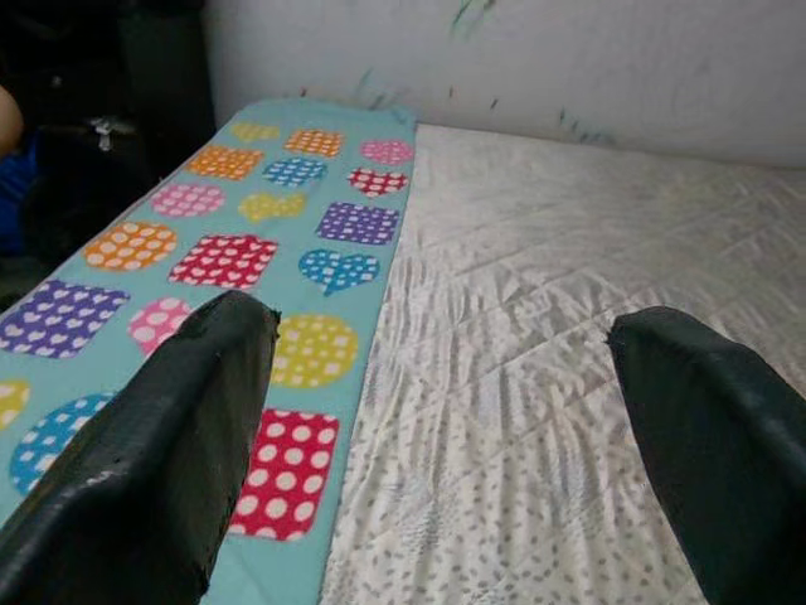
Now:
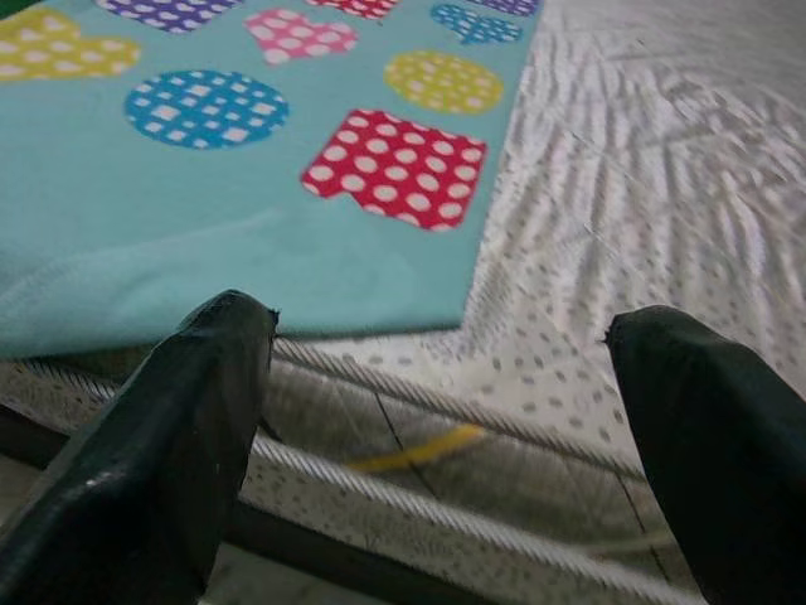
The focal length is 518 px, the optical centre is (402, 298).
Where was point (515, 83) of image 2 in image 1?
[371, 331]
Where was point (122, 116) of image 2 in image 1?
[8, 480]
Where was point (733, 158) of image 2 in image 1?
[561, 366]
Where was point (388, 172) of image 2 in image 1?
[251, 478]
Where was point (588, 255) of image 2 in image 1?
[429, 524]
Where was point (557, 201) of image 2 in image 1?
[403, 465]
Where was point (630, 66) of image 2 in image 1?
[475, 278]
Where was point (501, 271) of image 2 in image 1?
[350, 569]
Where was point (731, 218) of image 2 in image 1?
[556, 441]
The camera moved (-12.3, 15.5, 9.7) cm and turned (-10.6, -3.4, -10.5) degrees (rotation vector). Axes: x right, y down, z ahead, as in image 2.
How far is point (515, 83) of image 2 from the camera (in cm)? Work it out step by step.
Match in image 1: (371, 331)
Lens distortion: small
With the camera's turn undone = (371, 331) rotated by (10.6, 3.4, 10.5) degrees = (405, 232)
Disparity in y = 232 - 83 = 149 px
Pixels from centre = 232 - 298 = -66 px
Depth = (focal length * move down - pixels from centre * move ahead) / disparity = (518 * 15.5 - (-66) * 9.7) / 149 = (8029 - (-640.2)) / 149 = 8669.2 / 149 = 58.2 cm
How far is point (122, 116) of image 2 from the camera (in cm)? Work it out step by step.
Match in image 1: (8, 480)
Lens distortion: small
With the camera's turn undone = (8, 480) rotated by (10.6, 3.4, 10.5) degrees = (50, 308)
Disparity in y = 308 - 116 = 192 px
Pixels from centre = 308 - 298 = 10 px
Depth = (focal length * move down - pixels from centre * move ahead) / disparity = (518 * 15.5 - 10 * 9.7) / 192 = (8029 - 97) / 192 = 7932 / 192 = 41.3 cm
